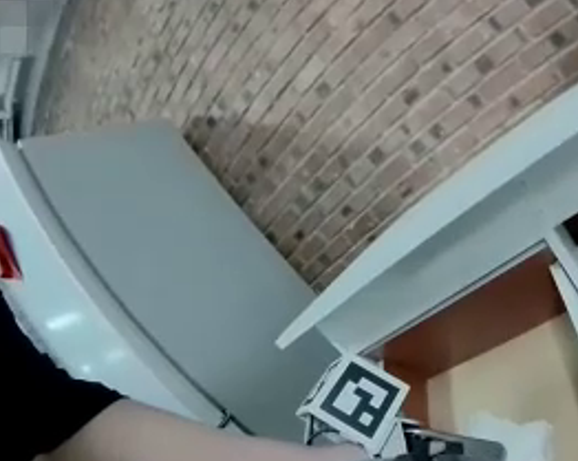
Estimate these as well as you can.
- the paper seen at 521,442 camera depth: 0.23 meters
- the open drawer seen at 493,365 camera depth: 0.38 meters
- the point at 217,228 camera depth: 1.08 meters
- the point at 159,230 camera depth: 0.95 meters
